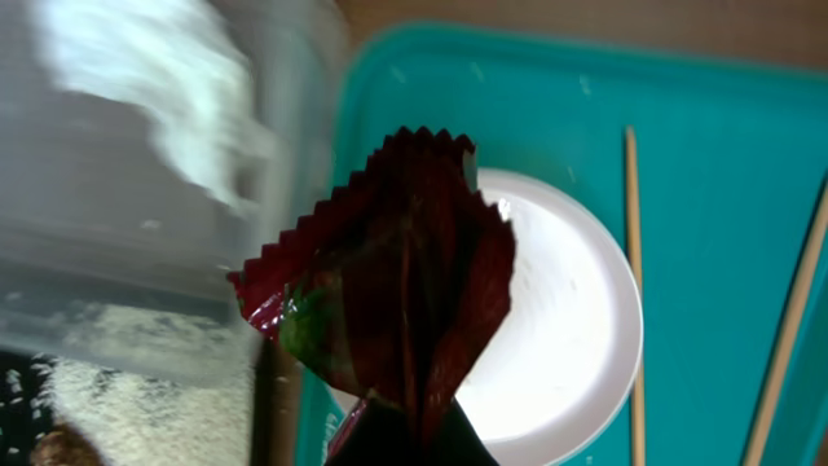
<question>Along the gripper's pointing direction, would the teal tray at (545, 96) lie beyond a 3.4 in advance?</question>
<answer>Yep.</answer>
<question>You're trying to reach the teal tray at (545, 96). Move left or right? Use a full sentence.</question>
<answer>From the hand's current position, the teal tray at (545, 96) is to the right.</answer>
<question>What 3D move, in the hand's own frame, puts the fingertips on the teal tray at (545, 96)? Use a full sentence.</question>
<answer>The hand-frame displacement from the fingertips to the teal tray at (545, 96) is 2.9 in right, 1.5 in up and 6.9 in forward.</answer>
